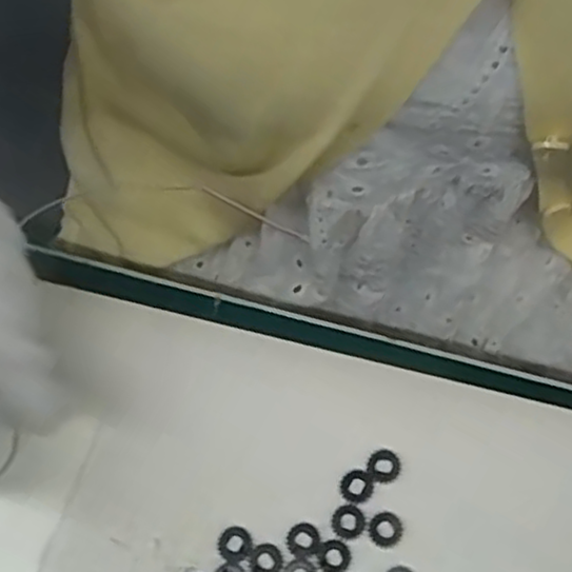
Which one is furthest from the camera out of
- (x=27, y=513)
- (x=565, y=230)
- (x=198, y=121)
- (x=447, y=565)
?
(x=565, y=230)

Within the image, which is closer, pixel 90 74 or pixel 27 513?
pixel 27 513

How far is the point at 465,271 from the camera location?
0.37 metres

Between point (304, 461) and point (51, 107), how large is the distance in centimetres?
33.2

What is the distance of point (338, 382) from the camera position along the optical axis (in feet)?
0.81

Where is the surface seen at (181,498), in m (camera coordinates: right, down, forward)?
(-0.033, 0.067, 0.239)

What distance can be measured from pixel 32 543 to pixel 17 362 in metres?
0.07

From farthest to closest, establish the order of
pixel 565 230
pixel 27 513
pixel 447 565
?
pixel 565 230 > pixel 27 513 > pixel 447 565

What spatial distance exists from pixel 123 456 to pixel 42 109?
0.30 metres

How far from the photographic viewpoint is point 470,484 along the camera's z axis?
0.743 feet

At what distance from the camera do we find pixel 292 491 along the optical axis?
0.23 metres

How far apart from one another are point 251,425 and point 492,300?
191 millimetres

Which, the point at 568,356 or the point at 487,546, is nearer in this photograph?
the point at 487,546

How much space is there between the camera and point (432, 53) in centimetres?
23.6

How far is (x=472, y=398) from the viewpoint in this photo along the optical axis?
236mm

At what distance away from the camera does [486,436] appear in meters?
0.23

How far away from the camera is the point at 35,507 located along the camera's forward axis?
0.796ft

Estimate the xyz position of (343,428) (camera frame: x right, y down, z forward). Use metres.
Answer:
(0.019, 0.045, 0.240)

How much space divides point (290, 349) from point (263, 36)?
9.8 centimetres

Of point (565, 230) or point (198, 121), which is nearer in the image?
point (198, 121)

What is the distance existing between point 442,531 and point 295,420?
5.7 cm

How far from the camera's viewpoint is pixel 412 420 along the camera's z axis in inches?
9.32

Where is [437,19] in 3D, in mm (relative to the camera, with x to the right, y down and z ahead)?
(45, -78, 228)
